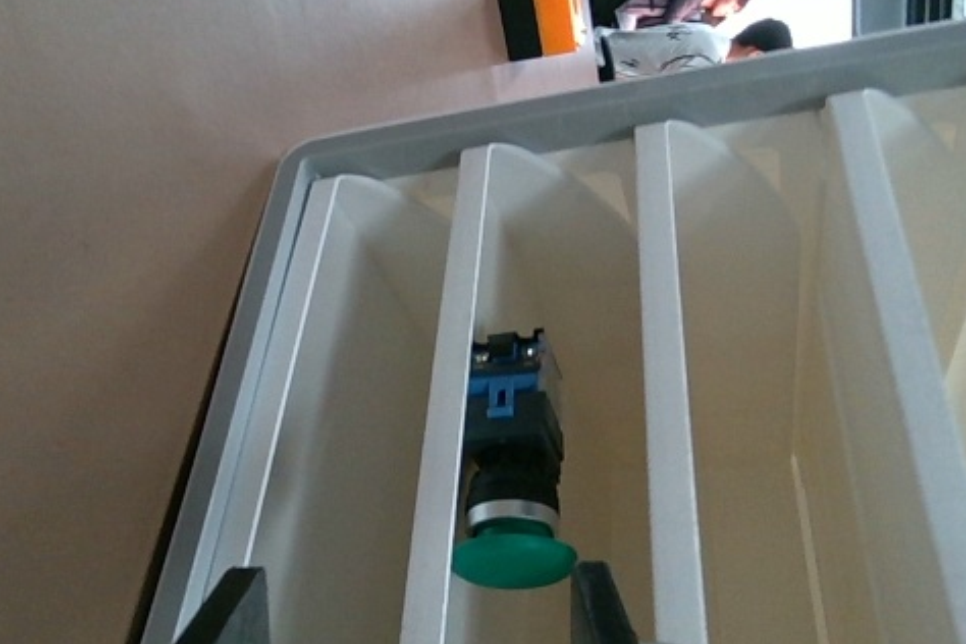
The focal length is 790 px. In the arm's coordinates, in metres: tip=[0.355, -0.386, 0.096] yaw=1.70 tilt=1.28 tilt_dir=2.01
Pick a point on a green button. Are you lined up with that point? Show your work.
Green button: pixel (516, 553)
Spot straight below the gripper: (25, 585)
Error right in the image ≈ 0.076 m
Error up in the image ≈ 0.001 m
Image right, in the arm's axes = (cos(yaw), sin(yaw)) = (cos(1.70), sin(1.70)) = (-0.129, 0.992)
Image up, in the arm's axes = (-sin(yaw), cos(yaw)) = (-0.992, -0.129)
Move = error right × image right + error up × image up = 0.076 × (-0.129, 0.992) + 0.001 × (-0.992, -0.129) = (-0.011, 0.075) m
New position = tip + move = (0.355, -0.386) + (-0.011, 0.075) = (0.344, -0.311) m
Distance to move = √((-0.011)² + 0.075²) = 0.076 m
Lined up (within 0.02 m)? 0.076 ≥ 0.02, so no
